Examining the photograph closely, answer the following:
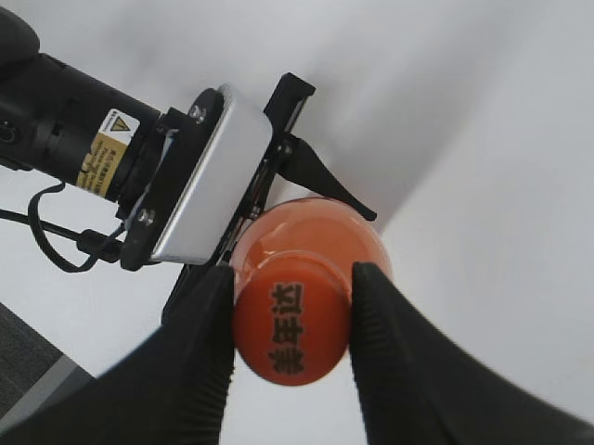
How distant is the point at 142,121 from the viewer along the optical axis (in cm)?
23.5

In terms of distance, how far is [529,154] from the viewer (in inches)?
12.86

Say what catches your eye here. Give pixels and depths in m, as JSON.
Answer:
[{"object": "cap", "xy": [292, 324], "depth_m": 0.108}]

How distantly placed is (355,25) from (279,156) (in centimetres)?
14.4

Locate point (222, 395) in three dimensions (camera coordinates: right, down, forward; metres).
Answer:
(-0.017, 0.042, 0.101)

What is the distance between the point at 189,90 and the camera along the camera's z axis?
0.359 m

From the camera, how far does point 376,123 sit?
1.116 ft

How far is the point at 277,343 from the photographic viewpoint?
0.356 ft

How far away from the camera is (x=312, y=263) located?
11.4cm

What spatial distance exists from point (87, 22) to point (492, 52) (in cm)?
31.2

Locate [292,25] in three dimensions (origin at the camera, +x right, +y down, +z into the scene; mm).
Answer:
(-5, -136, 346)

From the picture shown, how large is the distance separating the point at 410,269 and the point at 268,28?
0.212 metres

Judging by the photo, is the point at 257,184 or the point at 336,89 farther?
the point at 336,89

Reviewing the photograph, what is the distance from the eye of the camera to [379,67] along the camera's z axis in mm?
338

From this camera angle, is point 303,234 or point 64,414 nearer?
point 64,414

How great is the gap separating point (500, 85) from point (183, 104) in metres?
0.237

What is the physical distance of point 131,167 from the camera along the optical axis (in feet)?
0.753

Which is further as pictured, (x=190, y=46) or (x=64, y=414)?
(x=190, y=46)
